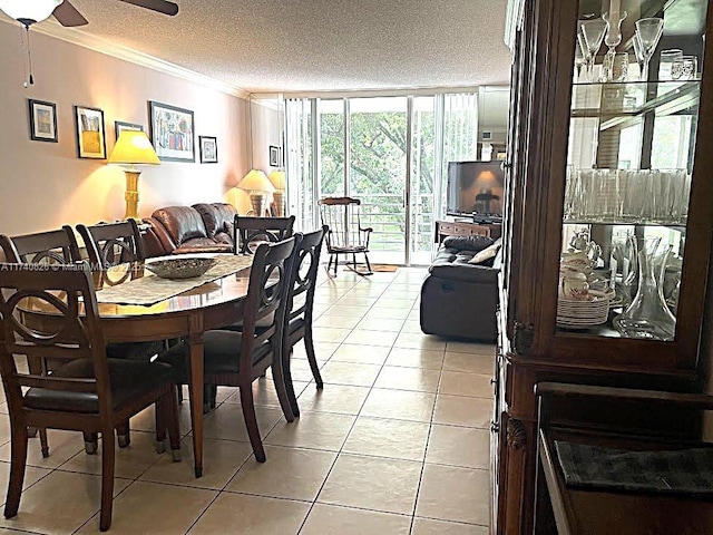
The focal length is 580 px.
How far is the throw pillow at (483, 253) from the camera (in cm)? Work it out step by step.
Edge pixels: (468, 263), (502, 240)
True size ≈ 30.9 cm
Size in the image = √((502 - 468)² + (263 - 240)²) = 41 px
Depth = focal length · true size / size in the image = 580 · 30.9 / 41 = 437.1 cm
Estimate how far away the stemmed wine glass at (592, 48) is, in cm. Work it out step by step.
Edge pixels: (584, 20), (591, 78)
True size ≈ 14.6 cm
Size in the image = √((591 - 584)² + (78 - 20)²) = 58 px
Depth = focal length · true size / size in the image = 580 · 14.6 / 58 = 146.0 cm
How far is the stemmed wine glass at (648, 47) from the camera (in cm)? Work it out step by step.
Edge pixels: (650, 17), (643, 79)
True size ≈ 16.3 cm
Size in the image = √((650 - 643)² + (79 - 17)²) = 62 px
Depth = focal length · true size / size in the image = 580 · 16.3 / 62 = 152.5 cm
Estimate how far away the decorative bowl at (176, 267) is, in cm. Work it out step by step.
Edge pixels: (144, 264), (215, 264)
True size ≈ 34.6 cm
Size in the image = 215 - 144 = 71 px
Depth = focal length · true size / size in the image = 580 · 34.6 / 71 = 282.6 cm
